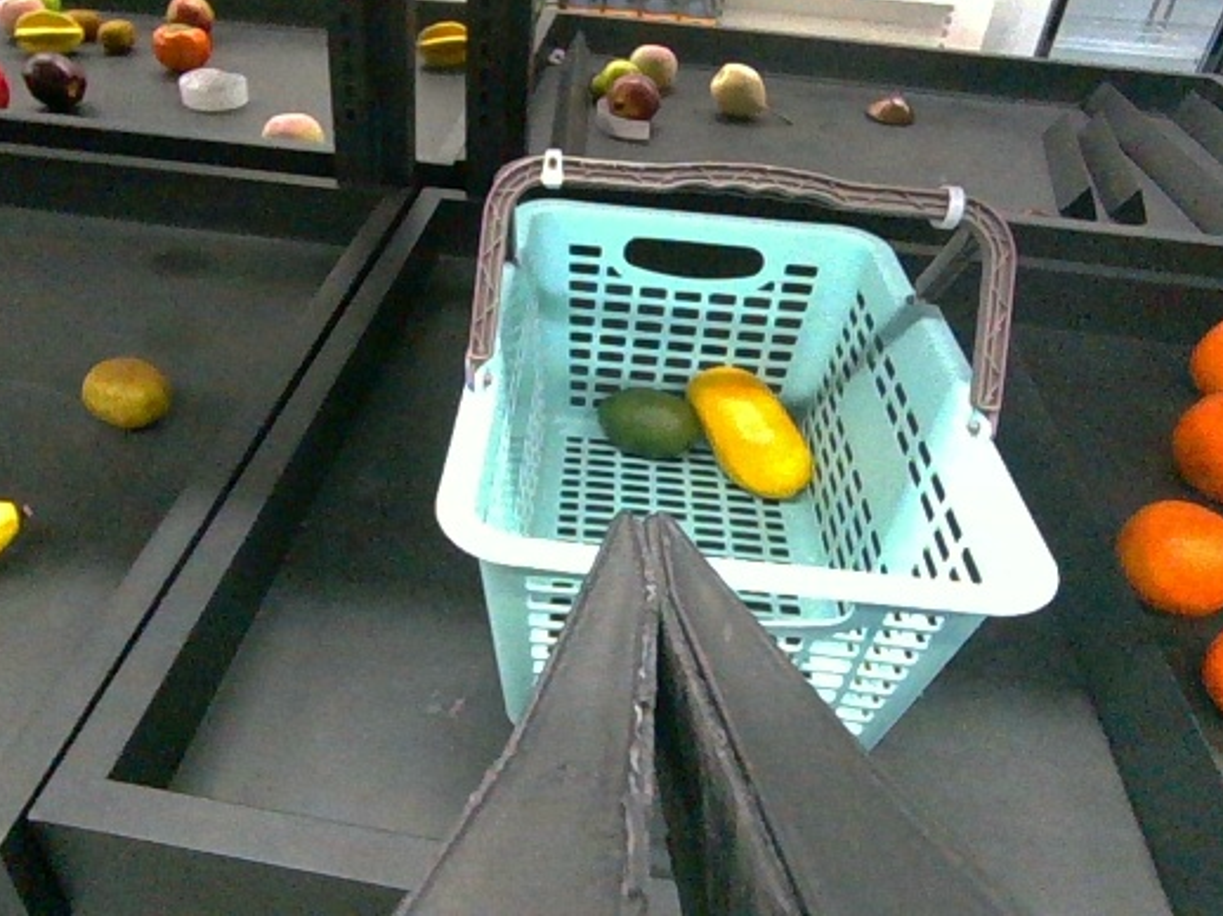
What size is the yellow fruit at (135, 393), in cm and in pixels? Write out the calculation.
True size: about 6.8 cm
Edges: (83, 393), (171, 393)
Size in the image = 171 - 83 = 88 px
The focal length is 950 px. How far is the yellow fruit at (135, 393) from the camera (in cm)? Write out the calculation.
Depth = focal length * true size / size in the image = 950 * 6.8 / 88 = 73.4 cm
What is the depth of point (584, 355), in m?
0.775
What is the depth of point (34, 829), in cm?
43.6
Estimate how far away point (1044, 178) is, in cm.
133.8
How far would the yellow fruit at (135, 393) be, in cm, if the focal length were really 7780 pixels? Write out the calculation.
Depth = focal length * true size / size in the image = 7780 * 6.8 / 88 = 601.2 cm
